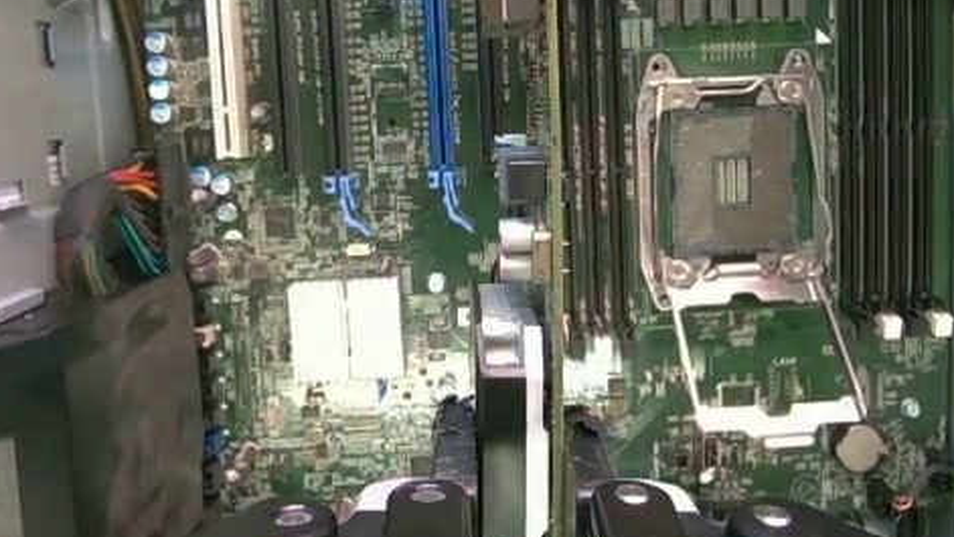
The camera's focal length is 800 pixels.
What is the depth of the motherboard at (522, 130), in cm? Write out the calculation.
True size ≈ 31.0 cm
Edge pixels: (173, 130), (946, 130)
Apparent size = 946 - 173 = 773 px
Distance = focal length × true size / apparent size = 800 × 31.0 / 773 = 32.1 cm
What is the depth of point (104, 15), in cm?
29.8
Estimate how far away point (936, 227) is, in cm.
32.5
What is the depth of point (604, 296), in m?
0.322
